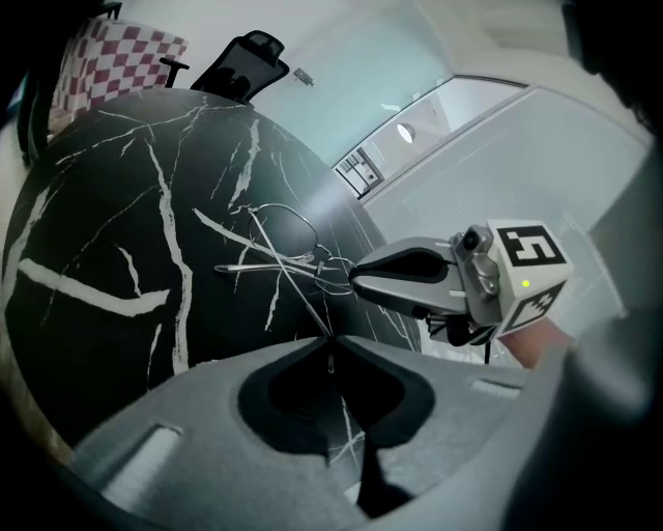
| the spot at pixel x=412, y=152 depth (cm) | 220 |
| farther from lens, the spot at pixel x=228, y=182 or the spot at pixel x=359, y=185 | spot at pixel x=359, y=185 |
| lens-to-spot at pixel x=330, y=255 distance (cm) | 23 |
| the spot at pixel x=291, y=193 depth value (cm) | 23 |
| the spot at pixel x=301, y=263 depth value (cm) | 17 |
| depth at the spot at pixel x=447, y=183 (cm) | 60 |
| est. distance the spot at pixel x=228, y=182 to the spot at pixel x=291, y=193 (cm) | 11 |
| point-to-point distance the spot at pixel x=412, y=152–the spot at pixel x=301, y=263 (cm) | 313 |
